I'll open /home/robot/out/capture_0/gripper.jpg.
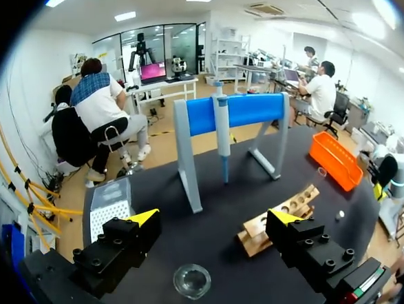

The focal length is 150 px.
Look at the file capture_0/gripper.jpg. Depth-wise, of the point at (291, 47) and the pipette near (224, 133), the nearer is the pipette near (224, 133).
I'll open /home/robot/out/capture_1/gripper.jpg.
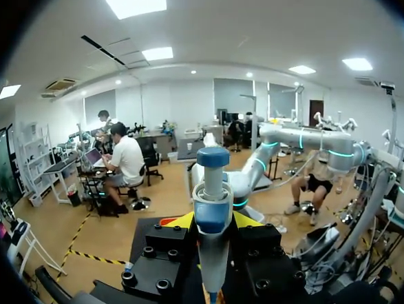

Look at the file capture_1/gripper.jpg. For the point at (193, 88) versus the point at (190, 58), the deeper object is the point at (193, 88).
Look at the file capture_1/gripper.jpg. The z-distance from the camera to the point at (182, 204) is 215 centimetres.
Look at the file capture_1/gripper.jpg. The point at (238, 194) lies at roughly 47 centimetres from the camera.
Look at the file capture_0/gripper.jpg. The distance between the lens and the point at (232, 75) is 421 centimetres.
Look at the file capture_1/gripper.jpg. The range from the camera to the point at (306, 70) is 271 centimetres.
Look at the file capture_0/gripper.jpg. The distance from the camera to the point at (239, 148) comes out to 57 centimetres.
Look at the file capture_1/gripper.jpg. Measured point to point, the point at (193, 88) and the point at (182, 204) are 416 centimetres apart.
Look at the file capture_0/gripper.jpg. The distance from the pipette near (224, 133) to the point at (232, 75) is 473 centimetres.
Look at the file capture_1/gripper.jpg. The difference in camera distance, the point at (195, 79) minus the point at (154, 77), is 73 centimetres.
